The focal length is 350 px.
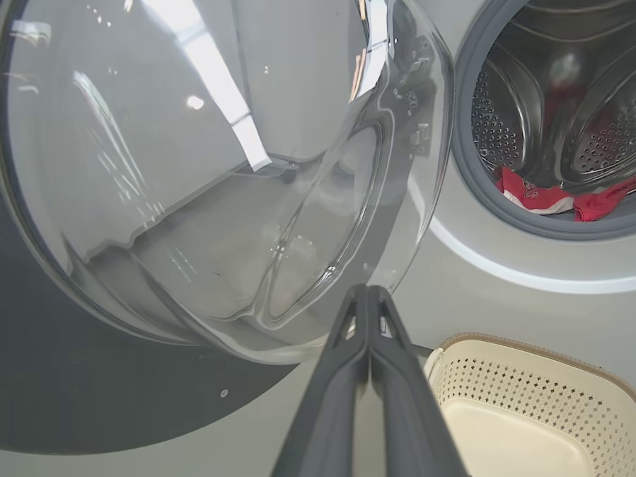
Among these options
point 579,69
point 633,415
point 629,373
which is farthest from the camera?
point 579,69

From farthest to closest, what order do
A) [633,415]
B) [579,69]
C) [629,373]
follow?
[579,69] > [629,373] > [633,415]

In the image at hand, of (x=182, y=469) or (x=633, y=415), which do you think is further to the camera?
(x=182, y=469)

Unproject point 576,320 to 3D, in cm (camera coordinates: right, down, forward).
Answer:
(37.9, 12.1, 45.5)

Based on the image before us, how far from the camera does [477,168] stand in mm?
443

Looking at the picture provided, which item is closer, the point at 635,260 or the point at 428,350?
the point at 635,260

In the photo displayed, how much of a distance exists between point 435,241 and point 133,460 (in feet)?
1.84

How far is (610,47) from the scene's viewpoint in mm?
525

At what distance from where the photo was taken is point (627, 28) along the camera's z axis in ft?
1.63

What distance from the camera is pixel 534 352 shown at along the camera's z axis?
466 millimetres

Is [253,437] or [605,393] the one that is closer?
[605,393]

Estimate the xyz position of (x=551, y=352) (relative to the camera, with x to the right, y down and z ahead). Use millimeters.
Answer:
(341, 167, 457)

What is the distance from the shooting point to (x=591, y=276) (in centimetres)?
42.8

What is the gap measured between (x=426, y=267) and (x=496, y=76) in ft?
1.28

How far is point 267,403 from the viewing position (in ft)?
1.96

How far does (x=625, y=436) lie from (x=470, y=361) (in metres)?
0.22

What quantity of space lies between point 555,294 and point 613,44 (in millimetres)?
441

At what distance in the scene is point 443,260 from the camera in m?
0.51

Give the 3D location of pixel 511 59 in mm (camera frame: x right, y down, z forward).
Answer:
(348, -324, 594)

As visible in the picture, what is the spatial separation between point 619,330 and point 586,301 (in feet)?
0.23

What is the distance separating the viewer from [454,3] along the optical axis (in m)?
0.38

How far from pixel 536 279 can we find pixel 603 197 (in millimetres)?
141

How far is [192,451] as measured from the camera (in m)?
0.54
